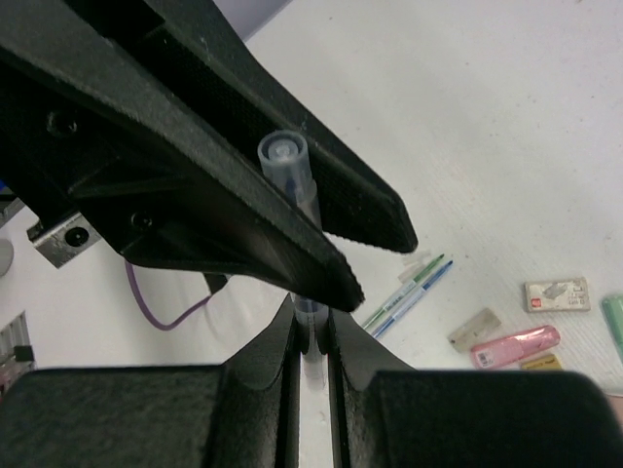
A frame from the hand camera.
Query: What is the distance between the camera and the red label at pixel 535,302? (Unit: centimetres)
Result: approx. 37.4 centimetres
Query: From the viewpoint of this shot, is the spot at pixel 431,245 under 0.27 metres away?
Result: no
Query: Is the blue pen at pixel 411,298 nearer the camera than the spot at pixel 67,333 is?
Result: yes
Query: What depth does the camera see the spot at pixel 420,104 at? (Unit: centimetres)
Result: approx. 48.3 centimetres
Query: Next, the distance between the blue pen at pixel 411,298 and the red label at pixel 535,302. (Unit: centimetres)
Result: approx. 12.5 centimetres
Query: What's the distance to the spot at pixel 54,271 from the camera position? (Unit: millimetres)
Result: approx. 703 millimetres
